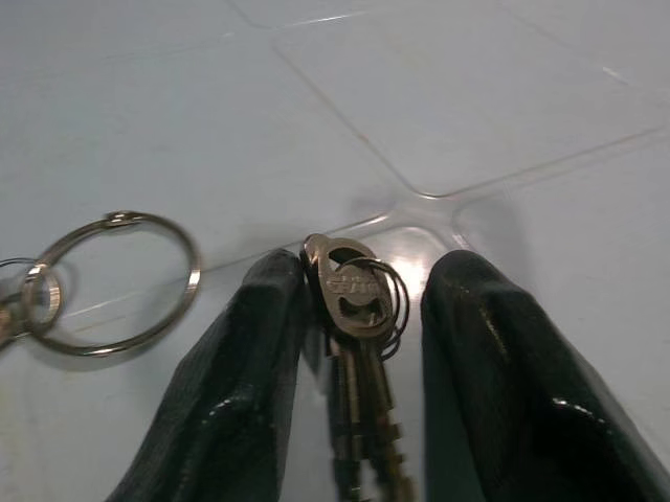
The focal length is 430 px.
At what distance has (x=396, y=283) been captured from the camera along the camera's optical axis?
11.3cm

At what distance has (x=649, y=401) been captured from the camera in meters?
0.097

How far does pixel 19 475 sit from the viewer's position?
84 mm

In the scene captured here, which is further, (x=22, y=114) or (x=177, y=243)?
(x=22, y=114)

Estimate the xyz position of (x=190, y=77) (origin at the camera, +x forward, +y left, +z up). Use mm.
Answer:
(165, 56, 66)

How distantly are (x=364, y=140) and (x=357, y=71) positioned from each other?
4.3 cm

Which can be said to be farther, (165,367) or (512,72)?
(512,72)

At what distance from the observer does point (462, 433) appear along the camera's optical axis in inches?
3.41

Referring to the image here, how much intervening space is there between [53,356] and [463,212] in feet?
0.373

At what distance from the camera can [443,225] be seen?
0.126m

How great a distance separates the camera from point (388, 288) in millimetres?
108

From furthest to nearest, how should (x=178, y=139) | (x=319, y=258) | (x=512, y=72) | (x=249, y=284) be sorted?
(x=512, y=72) → (x=178, y=139) → (x=319, y=258) → (x=249, y=284)

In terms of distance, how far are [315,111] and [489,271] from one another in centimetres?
9.2

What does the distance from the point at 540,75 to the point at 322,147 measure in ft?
0.336

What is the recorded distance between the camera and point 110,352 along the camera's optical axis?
9.8cm

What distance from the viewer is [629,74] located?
179 millimetres

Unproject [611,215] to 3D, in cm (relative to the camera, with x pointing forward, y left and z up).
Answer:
(13.1, -8.5, 1.0)

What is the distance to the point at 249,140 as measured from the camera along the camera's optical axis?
14.5 cm

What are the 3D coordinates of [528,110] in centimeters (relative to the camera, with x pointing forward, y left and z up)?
(16.1, -7.4, 5.2)

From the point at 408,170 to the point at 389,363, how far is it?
68mm

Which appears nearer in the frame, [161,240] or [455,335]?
[455,335]

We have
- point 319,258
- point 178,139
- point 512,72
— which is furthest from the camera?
point 512,72

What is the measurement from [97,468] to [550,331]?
0.088 meters
